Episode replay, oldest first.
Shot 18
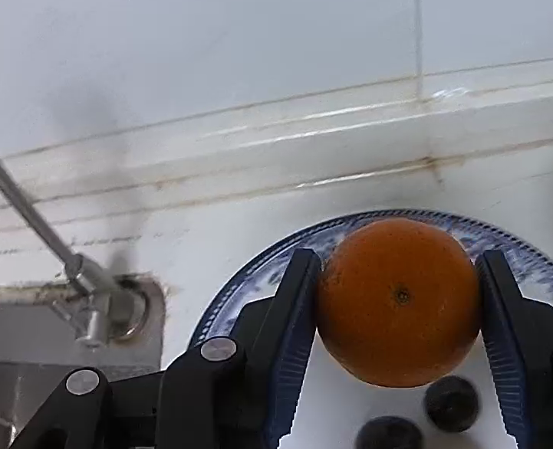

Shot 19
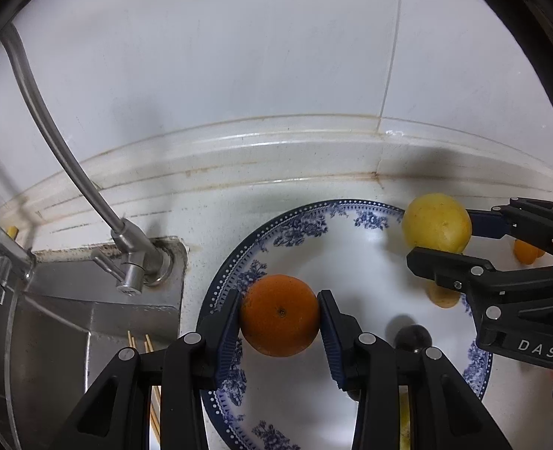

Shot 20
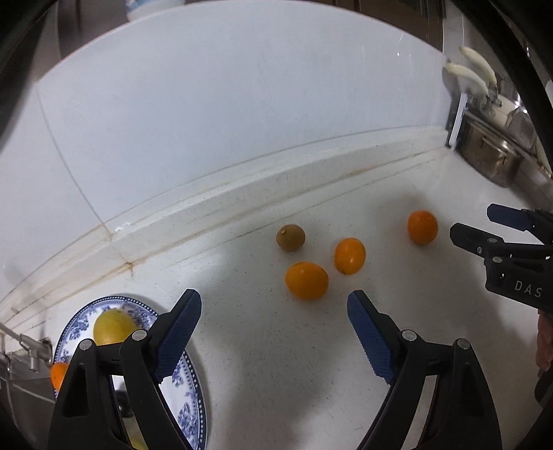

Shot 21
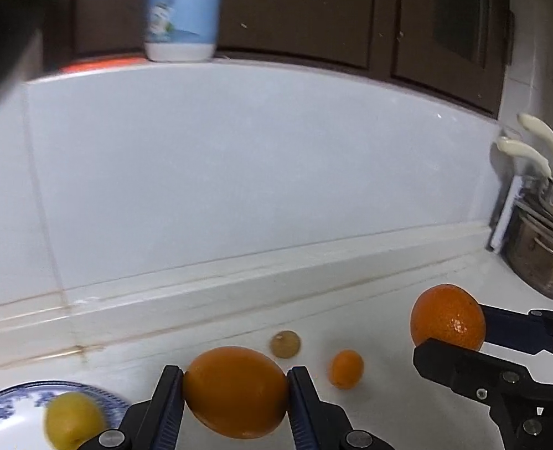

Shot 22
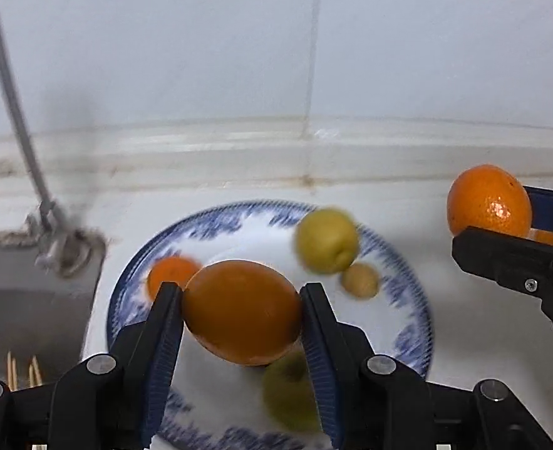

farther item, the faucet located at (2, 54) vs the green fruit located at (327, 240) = The green fruit.
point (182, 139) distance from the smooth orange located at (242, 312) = 259 millimeters.
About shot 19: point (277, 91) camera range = 159 millimeters.
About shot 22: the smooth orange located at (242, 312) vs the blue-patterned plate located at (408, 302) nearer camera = The smooth orange.
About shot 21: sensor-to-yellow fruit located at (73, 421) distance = 163 millimeters.
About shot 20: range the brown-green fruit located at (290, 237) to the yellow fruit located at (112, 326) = 181 millimeters.
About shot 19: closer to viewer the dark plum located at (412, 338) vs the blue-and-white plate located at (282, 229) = The dark plum.
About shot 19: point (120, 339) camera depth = 144 millimeters.
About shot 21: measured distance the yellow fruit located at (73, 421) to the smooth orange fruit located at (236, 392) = 157 millimeters.
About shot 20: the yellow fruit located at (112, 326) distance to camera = 123 millimeters.
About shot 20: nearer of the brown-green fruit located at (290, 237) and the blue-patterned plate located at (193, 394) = The blue-patterned plate.
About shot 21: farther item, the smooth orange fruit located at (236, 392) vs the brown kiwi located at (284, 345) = The brown kiwi.
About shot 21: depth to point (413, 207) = 441 millimeters.
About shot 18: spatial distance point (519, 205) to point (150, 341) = 246 millimeters.
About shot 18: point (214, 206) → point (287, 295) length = 229 millimeters.
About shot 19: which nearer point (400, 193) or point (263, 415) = Point (263, 415).
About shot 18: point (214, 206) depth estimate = 321 millimeters.
